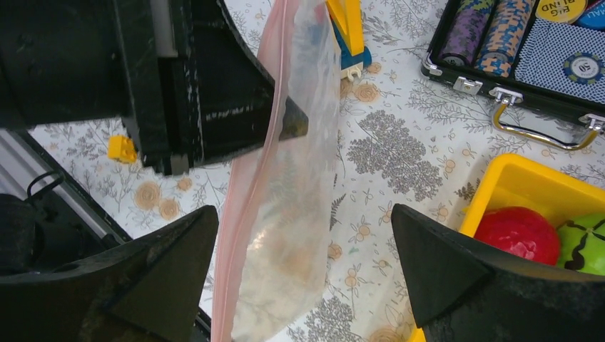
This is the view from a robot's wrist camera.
1. Tell me: which way should the gripper move sideways to line up with the yellow tray @ (521, 183), left or right?
Right.
2. Based on the image, should the gripper go right or left to line up with the poker chip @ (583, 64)?
Right.
3. in the photo, does the yellow tray @ (521, 183) have to go down or up to get to the poker chip?
Up.
